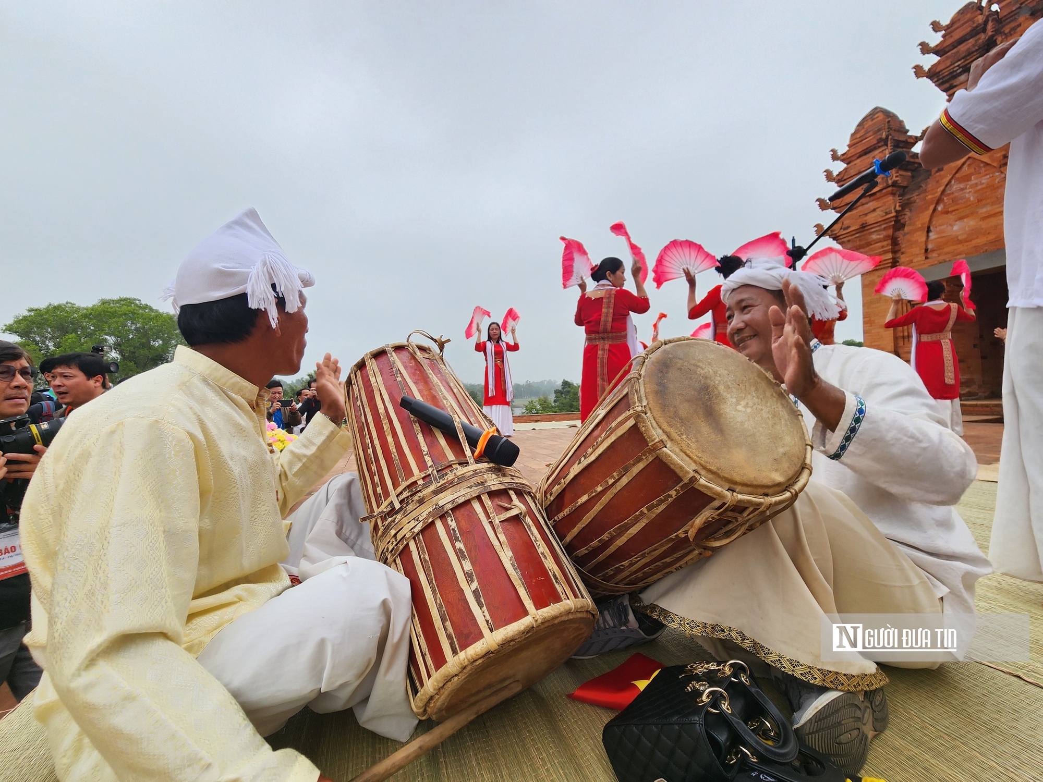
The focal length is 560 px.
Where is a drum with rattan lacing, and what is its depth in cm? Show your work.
Position in the image: (459, 538)
Edge pixels: (384, 347), (518, 685)
Span in the image = √((518 - 384)² + (685 - 347)²) = 364 px
Physical span ≈ 66.4 cm
Distance from the camera = focal length × physical span / span in the image = 560 × 66.4 / 364 = 102.2 cm
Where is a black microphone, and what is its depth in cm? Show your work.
Position in the image: (469, 430)
Edge pixels: (399, 399), (516, 459)
Span in the image = √((516 - 399)² + (459 - 399)²) = 131 px
Physical span ≈ 26.7 cm
Distance from the camera = focal length × physical span / span in the image = 560 × 26.7 / 131 = 114.1 cm
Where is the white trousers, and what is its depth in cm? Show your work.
Position in the image: (323, 627)
Edge pixels: (275, 730), (356, 475)
Span in the image = √((356 - 275)² + (730 - 475)²) = 268 px
Physical span ≈ 44.0 cm
Distance from the camera = focal length × physical span / span in the image = 560 × 44.0 / 268 = 91.9 cm
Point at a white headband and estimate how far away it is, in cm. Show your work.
Position in the image: (239, 269)
Edge pixels: (177, 269), (310, 272)
Span in the image = √((310 - 177)² + (272 - 269)²) = 133 px
Physical span ≈ 24.0 cm
Distance from the camera = focal length × physical span / span in the image = 560 × 24.0 / 133 = 101.1 cm
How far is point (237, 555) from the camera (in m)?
0.947
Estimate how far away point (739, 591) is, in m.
1.070
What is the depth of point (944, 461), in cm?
108.5
